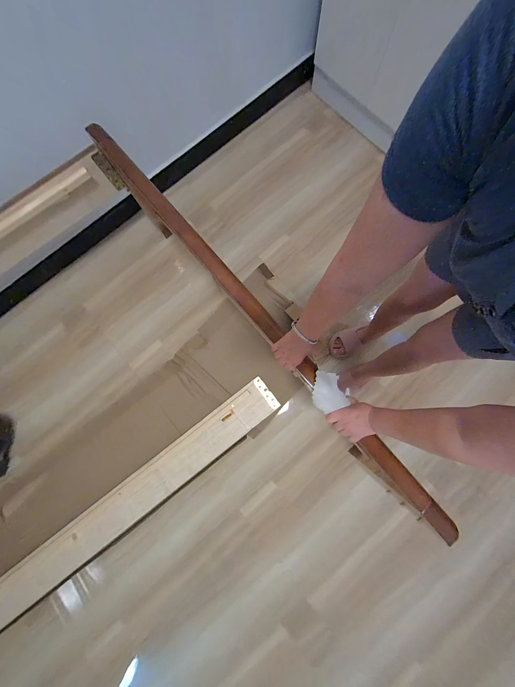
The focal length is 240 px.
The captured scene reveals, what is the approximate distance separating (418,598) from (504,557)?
40.7cm

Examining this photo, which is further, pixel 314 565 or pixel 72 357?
pixel 72 357

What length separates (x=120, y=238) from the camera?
4.173 ft

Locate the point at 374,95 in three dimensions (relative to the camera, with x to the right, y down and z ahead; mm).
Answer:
(645, -1360, 1297)

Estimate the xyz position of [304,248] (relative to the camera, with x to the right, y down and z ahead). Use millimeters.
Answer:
(248, -505, 1256)

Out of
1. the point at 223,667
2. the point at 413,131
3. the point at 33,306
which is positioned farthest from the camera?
the point at 33,306

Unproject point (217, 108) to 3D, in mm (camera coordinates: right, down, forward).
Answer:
(-205, -1209, 1216)

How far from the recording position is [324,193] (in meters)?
1.33

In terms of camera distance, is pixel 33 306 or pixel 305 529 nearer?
pixel 305 529

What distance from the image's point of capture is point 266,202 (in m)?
1.29

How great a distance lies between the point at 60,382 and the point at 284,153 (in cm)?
171.1

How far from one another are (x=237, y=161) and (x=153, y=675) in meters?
2.35

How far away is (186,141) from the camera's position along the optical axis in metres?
1.28

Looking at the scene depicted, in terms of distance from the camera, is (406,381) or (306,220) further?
(306,220)

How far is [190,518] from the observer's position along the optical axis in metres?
0.97

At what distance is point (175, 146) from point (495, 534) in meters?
2.41

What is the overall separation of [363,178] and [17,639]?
264.9 cm

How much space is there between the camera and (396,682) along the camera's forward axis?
2.992 ft

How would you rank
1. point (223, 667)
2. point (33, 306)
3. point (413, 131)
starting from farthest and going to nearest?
point (33, 306) → point (223, 667) → point (413, 131)

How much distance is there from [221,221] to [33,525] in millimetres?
1635

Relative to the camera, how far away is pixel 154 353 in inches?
42.62

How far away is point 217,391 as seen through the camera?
1067 mm

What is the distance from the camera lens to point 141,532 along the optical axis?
986 millimetres
